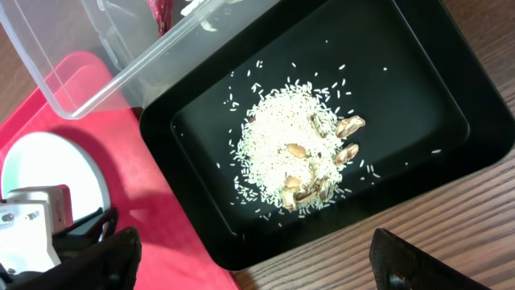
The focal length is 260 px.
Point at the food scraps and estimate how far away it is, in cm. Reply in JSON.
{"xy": [298, 153], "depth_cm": 24.9}
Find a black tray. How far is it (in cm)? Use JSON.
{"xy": [435, 105], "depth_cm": 21.8}
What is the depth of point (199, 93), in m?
0.28
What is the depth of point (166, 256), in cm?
32.5
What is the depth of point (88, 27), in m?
0.27
